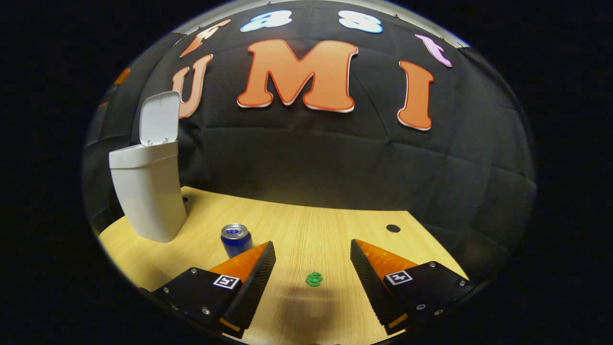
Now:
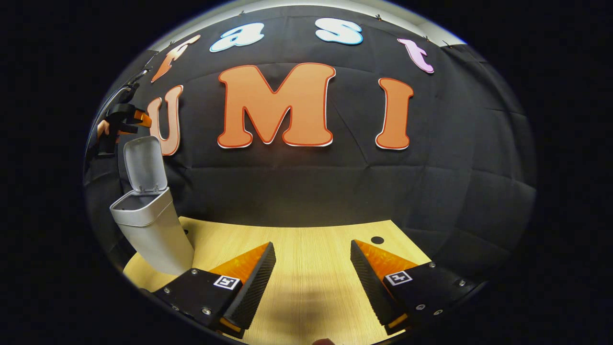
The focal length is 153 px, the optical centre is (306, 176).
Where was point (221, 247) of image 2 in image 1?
[218, 216]
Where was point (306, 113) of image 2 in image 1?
[328, 80]
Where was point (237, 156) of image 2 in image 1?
[254, 118]
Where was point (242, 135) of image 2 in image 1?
[263, 95]
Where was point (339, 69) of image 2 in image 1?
[361, 48]
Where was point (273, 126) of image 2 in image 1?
[295, 88]
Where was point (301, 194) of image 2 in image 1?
[316, 164]
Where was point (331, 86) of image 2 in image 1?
[354, 61]
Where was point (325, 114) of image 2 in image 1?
[348, 83]
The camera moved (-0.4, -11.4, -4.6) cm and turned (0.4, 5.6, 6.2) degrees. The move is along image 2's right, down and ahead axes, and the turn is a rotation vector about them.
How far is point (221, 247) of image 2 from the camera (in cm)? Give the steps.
Same point in image 1: (218, 216)
Lens distortion: too large to triangulate
Depth by eye ~ 45.3 cm
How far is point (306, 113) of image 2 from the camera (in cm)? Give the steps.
Same point in image 1: (328, 80)
Lens distortion: too large to triangulate
Depth by eye ~ 42.6 cm
